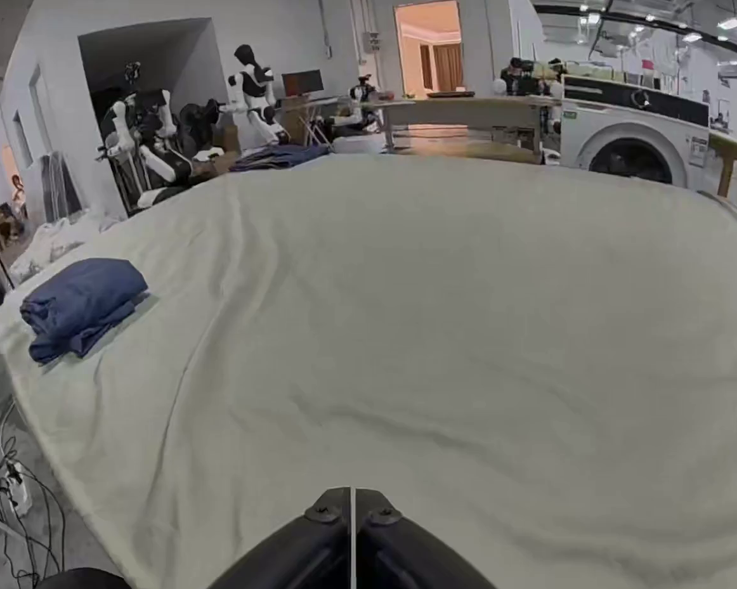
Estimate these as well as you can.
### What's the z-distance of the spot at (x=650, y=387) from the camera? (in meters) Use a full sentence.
The depth of the spot at (x=650, y=387) is 0.218 m.

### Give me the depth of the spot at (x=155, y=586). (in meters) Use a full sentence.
Along the camera's viewing axis, the spot at (x=155, y=586) is 0.133 m out.

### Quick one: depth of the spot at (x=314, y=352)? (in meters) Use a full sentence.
The camera sees the spot at (x=314, y=352) at a depth of 0.300 m.

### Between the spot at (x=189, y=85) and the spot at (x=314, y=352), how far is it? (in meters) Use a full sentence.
The actual distance between the spot at (x=314, y=352) and the spot at (x=189, y=85) is close to 5.701 m.

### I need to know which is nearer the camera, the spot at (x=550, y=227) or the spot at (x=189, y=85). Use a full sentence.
Depth-wise, of the spot at (x=550, y=227) and the spot at (x=189, y=85), the nearer is the spot at (x=550, y=227).

